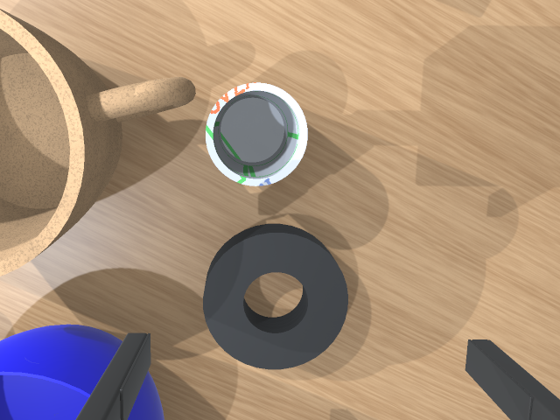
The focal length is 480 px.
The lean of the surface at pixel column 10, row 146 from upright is 90 degrees.
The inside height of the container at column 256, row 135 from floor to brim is 5.2 cm.
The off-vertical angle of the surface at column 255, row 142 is 90 degrees.
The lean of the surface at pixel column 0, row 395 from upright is 90 degrees.
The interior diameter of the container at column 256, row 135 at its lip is 3.4 cm.
